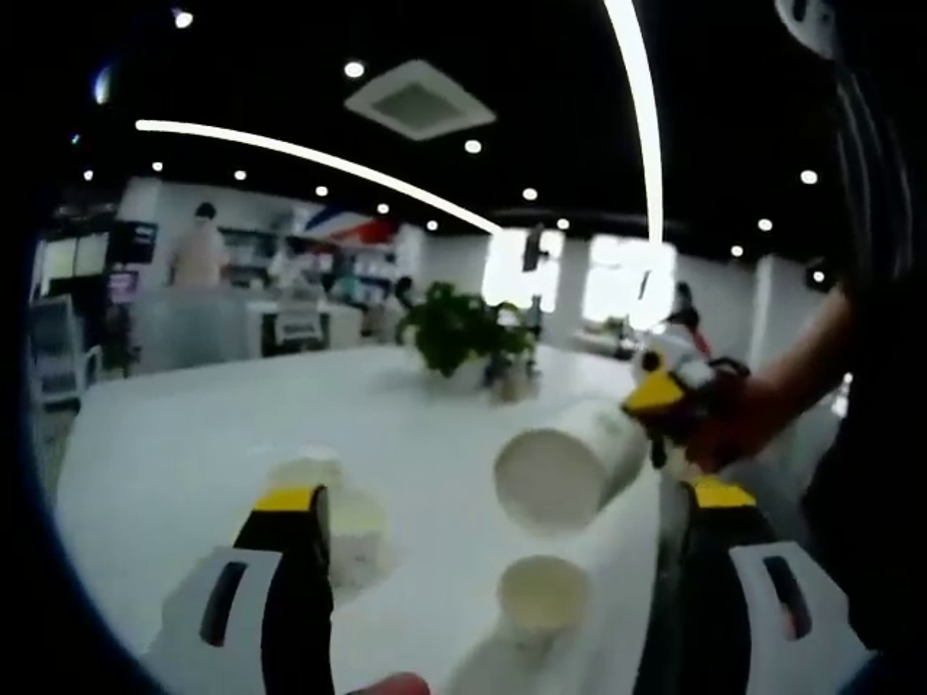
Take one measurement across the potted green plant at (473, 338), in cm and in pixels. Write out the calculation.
Physical size ≈ 33.9 cm
Opposite edges: (404, 315), (518, 354)
Size in the image = √((518 − 404)² + (354 − 315)²) = 120 px
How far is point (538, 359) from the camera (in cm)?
158.9
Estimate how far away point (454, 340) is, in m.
0.81
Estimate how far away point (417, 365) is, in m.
1.12
